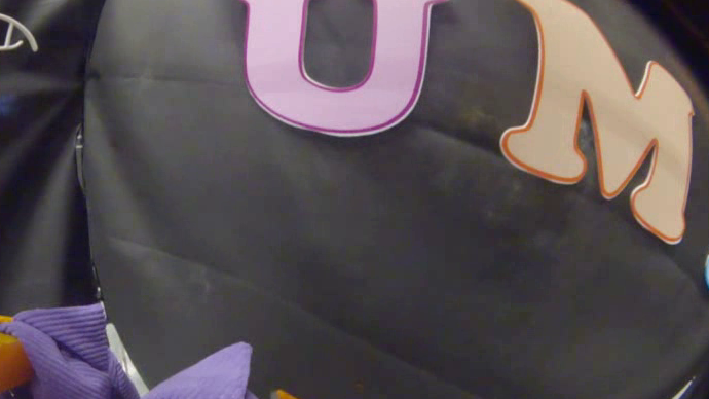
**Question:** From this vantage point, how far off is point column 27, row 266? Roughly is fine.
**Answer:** 42 centimetres

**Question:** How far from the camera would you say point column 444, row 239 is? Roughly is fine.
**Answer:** 41 centimetres

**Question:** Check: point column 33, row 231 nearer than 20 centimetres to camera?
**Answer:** no

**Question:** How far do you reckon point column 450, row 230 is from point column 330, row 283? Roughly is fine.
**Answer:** 19 centimetres

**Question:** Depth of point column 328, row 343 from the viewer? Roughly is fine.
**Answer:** 48 centimetres

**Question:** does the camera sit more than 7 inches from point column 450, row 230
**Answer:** yes

